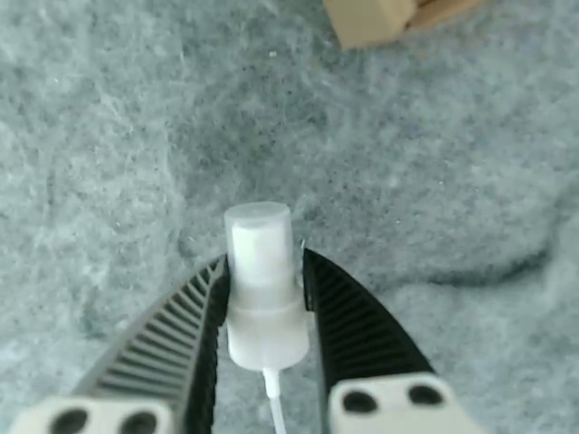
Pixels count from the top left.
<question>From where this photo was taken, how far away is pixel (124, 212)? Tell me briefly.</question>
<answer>The depth is 5.3 in.</answer>
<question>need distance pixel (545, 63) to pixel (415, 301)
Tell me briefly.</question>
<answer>3.3 in or so.</answer>
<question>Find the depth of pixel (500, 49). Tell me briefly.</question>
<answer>About 4.6 in from the camera.</answer>
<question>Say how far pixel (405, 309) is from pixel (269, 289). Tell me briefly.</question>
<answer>2.3 in or so.</answer>
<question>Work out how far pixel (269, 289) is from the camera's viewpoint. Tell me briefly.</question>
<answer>4.4 in from the camera.</answer>
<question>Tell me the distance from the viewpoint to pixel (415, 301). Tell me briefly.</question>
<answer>5.7 in, roughly.</answer>
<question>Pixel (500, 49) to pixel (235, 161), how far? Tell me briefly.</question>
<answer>It's about 3.3 in.</answer>
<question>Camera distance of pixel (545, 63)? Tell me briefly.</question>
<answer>Looks like 4.6 in.</answer>
